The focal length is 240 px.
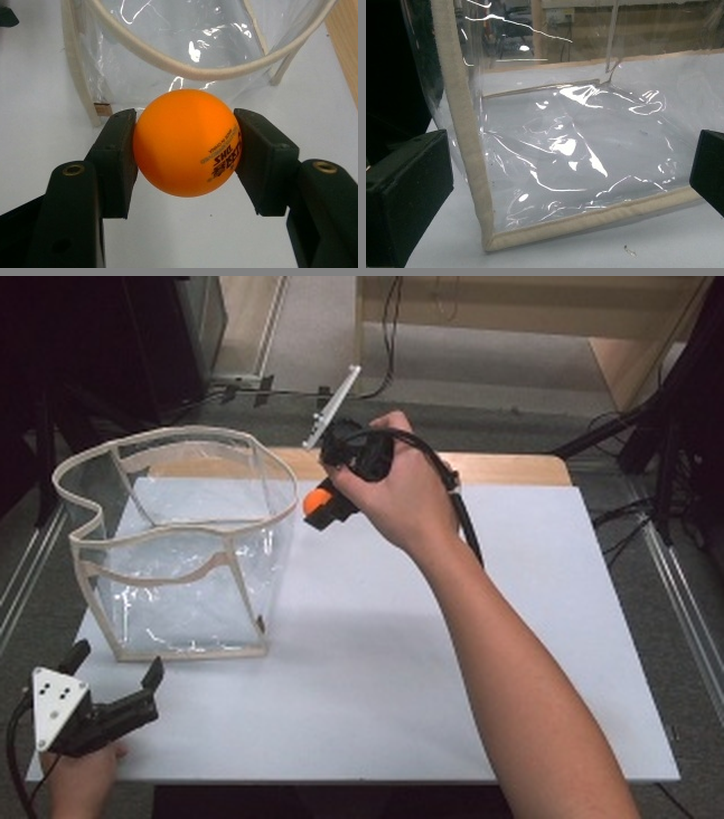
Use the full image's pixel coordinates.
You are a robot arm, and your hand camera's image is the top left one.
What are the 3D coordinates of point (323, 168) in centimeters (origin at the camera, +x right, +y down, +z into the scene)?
(4.3, 1.0, 7.4)

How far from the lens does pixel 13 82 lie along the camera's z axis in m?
0.320

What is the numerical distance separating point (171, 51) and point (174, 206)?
20.4 centimetres

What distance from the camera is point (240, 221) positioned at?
0.289 m

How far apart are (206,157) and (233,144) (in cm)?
1.3

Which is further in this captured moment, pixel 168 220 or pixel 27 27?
pixel 27 27

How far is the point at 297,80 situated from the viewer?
32.6cm

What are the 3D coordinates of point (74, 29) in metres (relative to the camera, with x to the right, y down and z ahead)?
(-0.068, -0.068, 0.154)

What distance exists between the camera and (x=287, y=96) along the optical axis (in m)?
0.321

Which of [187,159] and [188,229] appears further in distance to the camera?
[188,229]

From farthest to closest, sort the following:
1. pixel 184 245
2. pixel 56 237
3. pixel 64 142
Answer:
pixel 64 142 > pixel 184 245 > pixel 56 237

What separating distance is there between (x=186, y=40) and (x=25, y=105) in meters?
0.234

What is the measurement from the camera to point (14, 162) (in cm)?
29.8

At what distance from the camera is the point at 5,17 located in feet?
0.791

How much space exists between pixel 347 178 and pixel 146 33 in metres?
0.321

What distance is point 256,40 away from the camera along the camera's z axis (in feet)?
1.101

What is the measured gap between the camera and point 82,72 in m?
0.195
